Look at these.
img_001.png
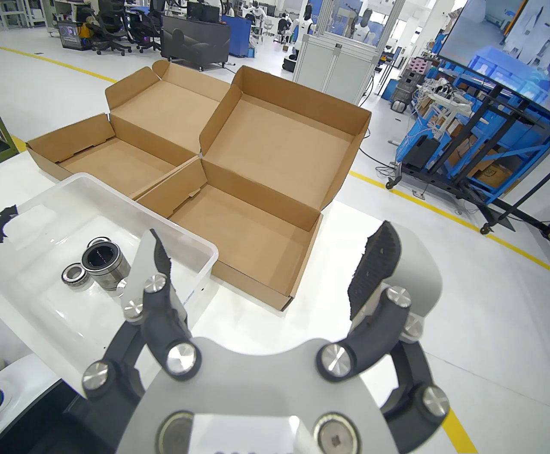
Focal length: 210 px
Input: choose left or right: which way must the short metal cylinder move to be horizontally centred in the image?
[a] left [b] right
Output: b
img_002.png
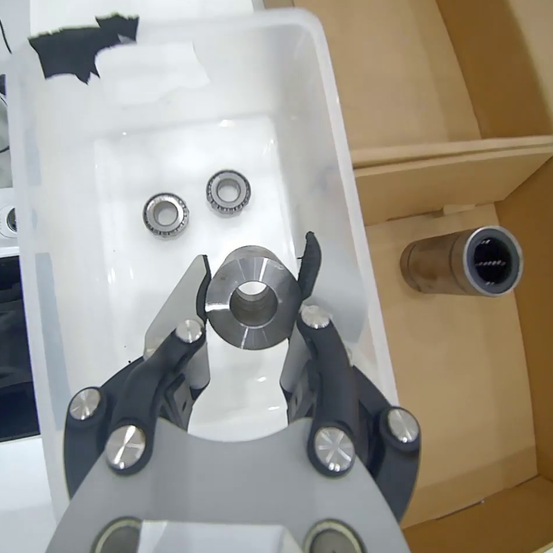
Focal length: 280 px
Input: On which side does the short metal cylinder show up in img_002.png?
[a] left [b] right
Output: b
